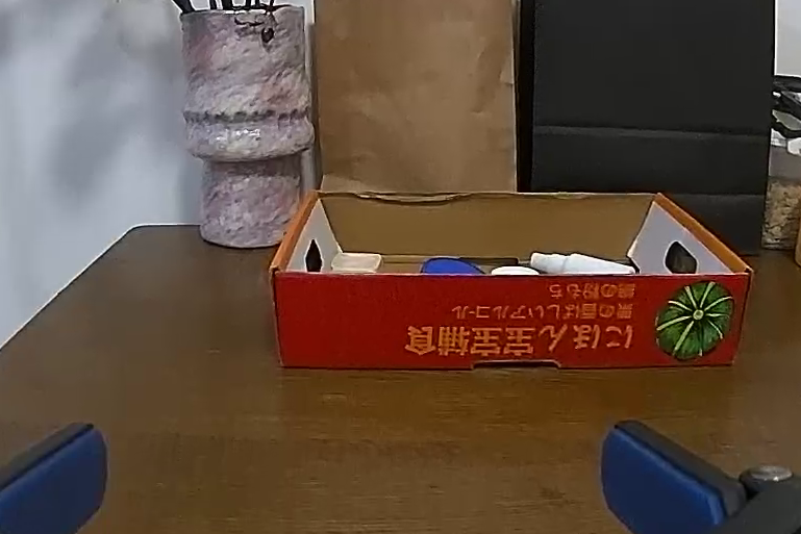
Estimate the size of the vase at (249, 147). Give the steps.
True size ≈ 23.6 cm
Opposite edges: (242, 9), (255, 246)
Size in the image = √((255 − 242)² + (246 − 9)²) = 237 px
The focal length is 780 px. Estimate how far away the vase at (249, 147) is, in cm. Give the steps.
Depth = focal length × true size ÷ size in the image = 780 × 23.6 ÷ 237 = 77.7 cm
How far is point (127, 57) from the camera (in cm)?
85.4
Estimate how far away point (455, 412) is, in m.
0.465
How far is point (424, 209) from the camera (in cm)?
71.8
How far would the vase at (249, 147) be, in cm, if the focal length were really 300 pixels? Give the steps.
Depth = focal length × true size ÷ size in the image = 300 × 23.6 ÷ 237 = 29.9 cm
